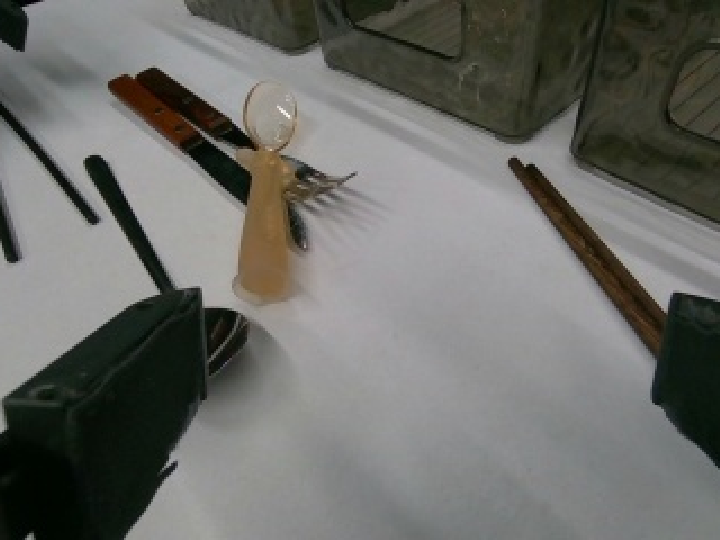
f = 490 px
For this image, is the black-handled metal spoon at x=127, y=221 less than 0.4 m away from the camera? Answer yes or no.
Yes.
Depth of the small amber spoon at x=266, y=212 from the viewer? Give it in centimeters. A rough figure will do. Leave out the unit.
20
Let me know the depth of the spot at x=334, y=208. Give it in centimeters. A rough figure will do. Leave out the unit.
22
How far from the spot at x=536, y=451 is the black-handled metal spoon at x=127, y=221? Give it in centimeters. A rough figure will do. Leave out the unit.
20
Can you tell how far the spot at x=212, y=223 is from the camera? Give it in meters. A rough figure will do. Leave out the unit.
0.22
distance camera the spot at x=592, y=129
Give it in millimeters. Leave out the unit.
194
